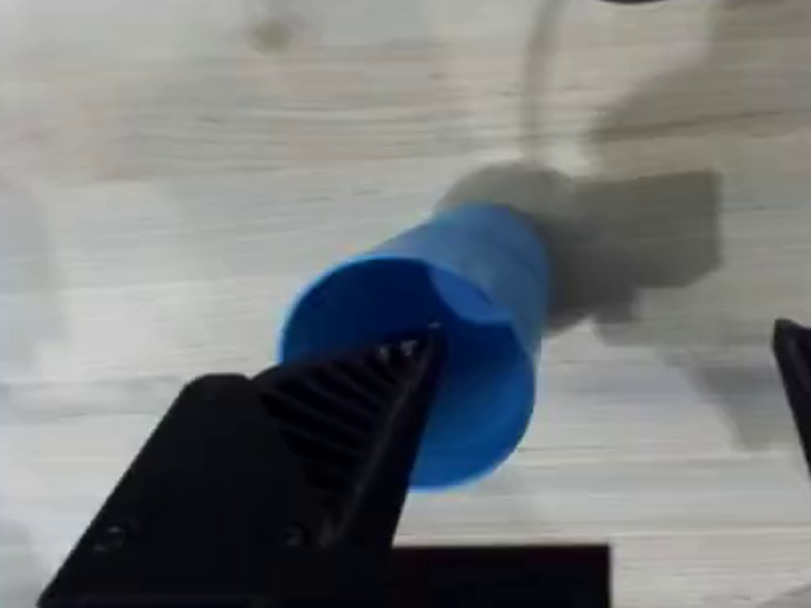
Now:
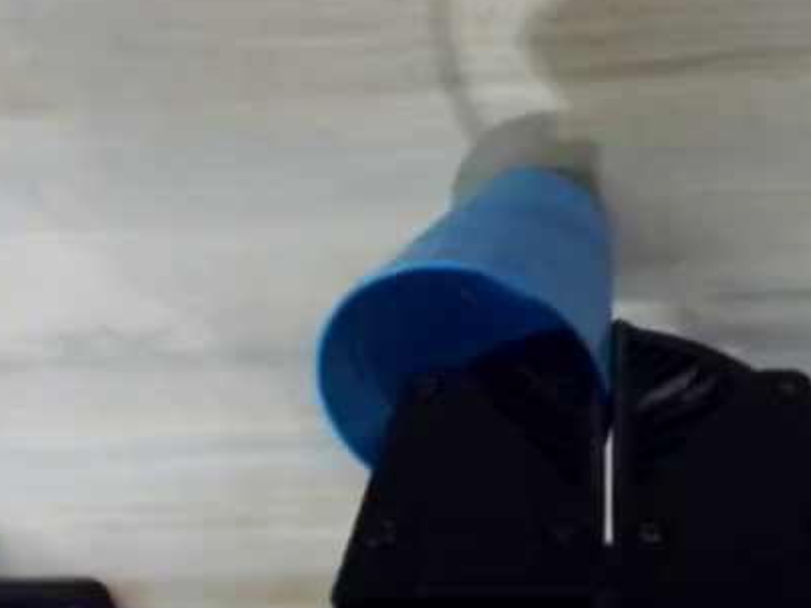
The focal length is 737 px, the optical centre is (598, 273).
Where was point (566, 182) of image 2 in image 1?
[574, 230]
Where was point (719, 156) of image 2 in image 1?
[710, 206]
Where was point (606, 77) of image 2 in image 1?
[608, 138]
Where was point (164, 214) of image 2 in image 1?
[225, 266]
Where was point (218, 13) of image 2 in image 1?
[283, 91]
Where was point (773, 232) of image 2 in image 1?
[764, 276]
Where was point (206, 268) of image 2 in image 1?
[258, 316]
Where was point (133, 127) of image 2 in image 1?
[206, 190]
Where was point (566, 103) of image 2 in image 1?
[574, 162]
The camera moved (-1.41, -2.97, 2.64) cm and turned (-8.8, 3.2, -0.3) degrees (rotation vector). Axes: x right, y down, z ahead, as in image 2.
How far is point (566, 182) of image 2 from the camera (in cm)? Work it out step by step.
In image 1: (574, 230)
Lens distortion: small
With the camera's turn undone = (574, 230) rotated by (8.8, -3.2, 0.3) degrees = (532, 114)
Parallax in y = 114 − 182 = -68 px
Pixels from centre = 114 − 273 = -159 px
Depth = (focal length × move down − pixels from centre × move ahead) ÷ parallax = (737 × (-2.97) − (-159) × 2.64) ÷ (-68) = (-2188.89 − (-419.76)) ÷ (-68) = -1769.13 ÷ (-68) = 26.0 cm
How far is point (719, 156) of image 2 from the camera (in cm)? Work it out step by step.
In image 1: (710, 206)
Lens distortion: small
With the camera's turn undone = (710, 206) rotated by (8.8, -3.2, 0.3) degrees = (671, 91)
Parallax in y = 91 − 156 = -65 px
Pixels from centre = 91 − 273 = -182 px
Depth = (focal length × move down − pixels from centre × move ahead) ÷ parallax = (737 × (-2.97) − (-182) × 2.64) ÷ (-65) = (-2188.89 − (-480.48)) ÷ (-65) = -1708.41 ÷ (-65) = 26.3 cm
